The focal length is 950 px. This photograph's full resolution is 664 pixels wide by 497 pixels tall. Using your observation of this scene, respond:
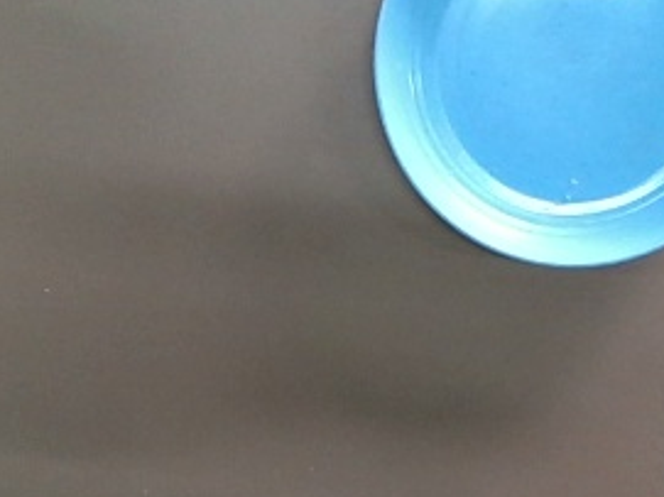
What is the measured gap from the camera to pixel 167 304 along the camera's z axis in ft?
1.71

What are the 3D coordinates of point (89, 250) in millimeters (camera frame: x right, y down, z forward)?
(-127, 2, 516)

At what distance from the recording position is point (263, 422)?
53.2cm

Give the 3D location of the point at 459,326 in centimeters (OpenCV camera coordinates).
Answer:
(7.0, 4.3, 51.1)

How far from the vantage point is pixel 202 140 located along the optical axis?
0.50 m

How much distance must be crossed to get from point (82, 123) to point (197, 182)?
6.4cm

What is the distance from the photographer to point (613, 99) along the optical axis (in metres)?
0.47

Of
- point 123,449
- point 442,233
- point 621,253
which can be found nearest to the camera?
point 621,253

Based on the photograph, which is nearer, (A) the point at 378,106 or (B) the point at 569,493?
(A) the point at 378,106

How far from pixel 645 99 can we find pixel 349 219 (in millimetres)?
163

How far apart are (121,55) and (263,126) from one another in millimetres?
78

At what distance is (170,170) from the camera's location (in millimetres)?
503

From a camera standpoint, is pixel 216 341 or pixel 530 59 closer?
pixel 530 59

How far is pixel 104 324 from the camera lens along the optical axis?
1.723 feet

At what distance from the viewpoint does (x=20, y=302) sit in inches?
20.68

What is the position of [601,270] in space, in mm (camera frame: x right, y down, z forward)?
(144, 12, 498)

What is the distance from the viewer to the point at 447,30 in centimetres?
46.8

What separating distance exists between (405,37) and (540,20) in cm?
6.7

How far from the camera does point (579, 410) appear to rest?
51.8 centimetres

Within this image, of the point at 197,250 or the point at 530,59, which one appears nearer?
the point at 530,59

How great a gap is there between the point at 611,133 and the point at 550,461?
188 millimetres

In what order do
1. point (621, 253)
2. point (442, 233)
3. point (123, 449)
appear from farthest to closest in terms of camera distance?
point (123, 449) > point (442, 233) > point (621, 253)

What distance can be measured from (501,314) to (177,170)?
18.7 centimetres
